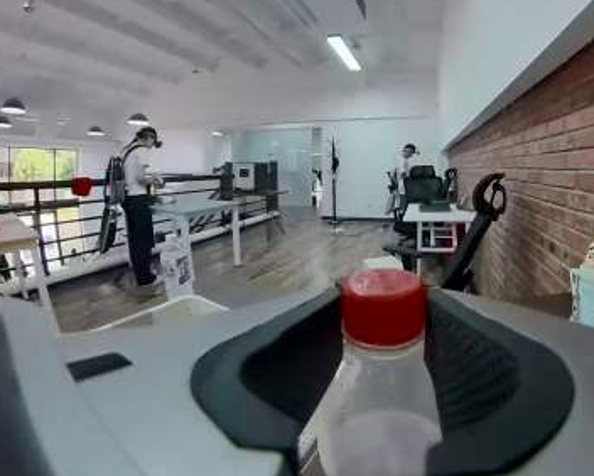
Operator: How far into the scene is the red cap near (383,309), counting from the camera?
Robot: approx. 0.3 ft
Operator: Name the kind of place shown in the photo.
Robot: An open indoor office or workspace
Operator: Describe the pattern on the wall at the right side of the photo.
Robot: Rows of reddish-brown bricks
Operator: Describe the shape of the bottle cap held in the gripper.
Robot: The cap is a short, round cylinder with a flat top.
